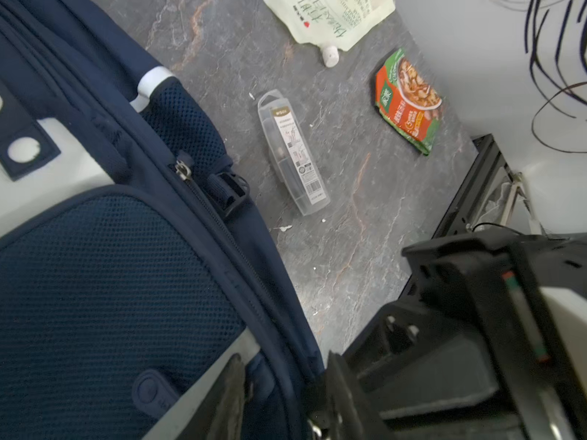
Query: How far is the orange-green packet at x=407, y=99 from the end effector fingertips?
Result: 43.5 centimetres.
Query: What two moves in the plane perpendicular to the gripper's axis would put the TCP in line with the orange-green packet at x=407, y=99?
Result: Right 20.2 centimetres, then up 7.7 centimetres.
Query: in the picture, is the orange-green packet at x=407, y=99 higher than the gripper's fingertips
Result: Yes.
